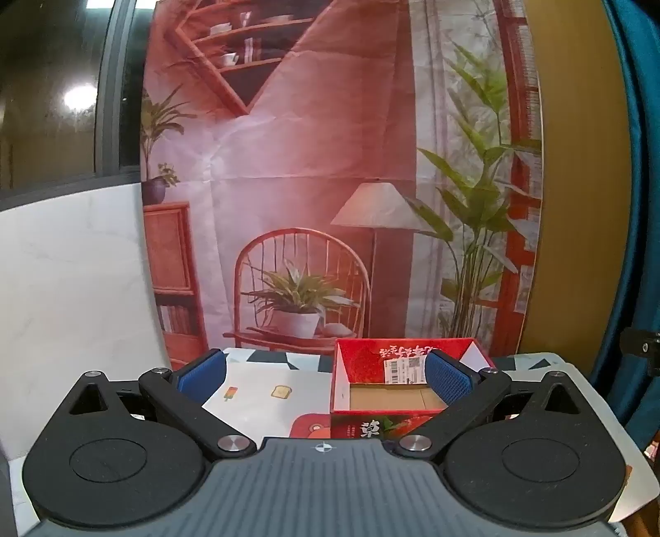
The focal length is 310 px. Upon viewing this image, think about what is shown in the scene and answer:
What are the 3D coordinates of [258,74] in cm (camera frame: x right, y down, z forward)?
(-18.7, -57.3, 71.7)

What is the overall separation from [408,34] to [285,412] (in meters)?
0.995

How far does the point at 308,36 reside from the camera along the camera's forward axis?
25.92 inches

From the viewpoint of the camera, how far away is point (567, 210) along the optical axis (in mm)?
659

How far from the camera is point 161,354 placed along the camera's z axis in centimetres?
118.5

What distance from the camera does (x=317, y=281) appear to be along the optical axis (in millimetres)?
886

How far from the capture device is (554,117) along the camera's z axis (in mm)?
607

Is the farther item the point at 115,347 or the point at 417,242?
the point at 115,347

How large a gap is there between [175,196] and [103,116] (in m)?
0.639

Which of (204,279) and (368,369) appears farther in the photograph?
(204,279)

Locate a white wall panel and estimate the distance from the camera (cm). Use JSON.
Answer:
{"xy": [70, 289], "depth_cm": 85.7}

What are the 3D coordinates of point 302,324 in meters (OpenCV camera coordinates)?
(-0.067, 0.140, 0.933)

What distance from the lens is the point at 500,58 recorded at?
60.4 centimetres

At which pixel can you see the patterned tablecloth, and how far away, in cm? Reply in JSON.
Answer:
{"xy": [264, 397], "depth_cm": 63.8}

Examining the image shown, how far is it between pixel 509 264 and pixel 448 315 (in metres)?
0.239

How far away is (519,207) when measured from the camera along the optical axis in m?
0.729

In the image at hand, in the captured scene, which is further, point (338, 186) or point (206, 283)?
point (206, 283)

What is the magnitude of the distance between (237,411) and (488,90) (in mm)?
1016

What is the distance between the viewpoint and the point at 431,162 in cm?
73.8

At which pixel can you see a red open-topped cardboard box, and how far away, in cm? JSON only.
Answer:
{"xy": [381, 387], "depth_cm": 65.3}
